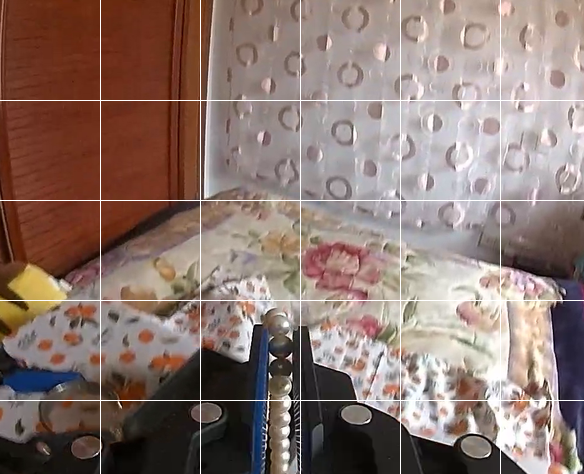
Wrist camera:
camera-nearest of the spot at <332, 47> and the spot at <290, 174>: spot at <332, 47>
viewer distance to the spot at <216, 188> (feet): 8.3
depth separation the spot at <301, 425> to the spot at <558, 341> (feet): 2.7
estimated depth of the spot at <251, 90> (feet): 7.2
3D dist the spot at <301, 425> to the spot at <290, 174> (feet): 7.4
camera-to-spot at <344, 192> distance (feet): 7.2
